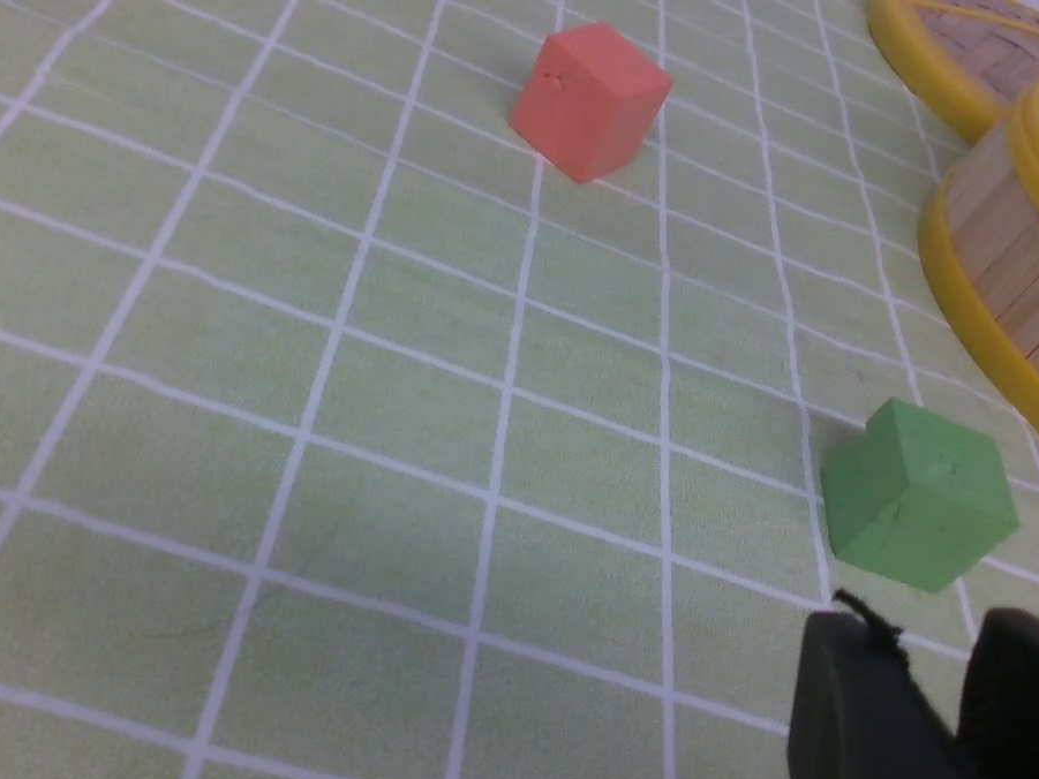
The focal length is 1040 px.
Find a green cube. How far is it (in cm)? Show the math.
Pixel: (920, 505)
Edges: (823, 463), (1013, 531)
Span in pixels = sqrt((1013 - 823)^2 + (531 - 463)^2) = 202 px
True span ≈ 5.5 cm
Distance = focal length * true span / span in pixels = 1040 * 5.5 / 202 = 28.3 cm
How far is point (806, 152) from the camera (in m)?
0.46
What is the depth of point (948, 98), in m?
0.54
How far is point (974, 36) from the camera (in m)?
0.57
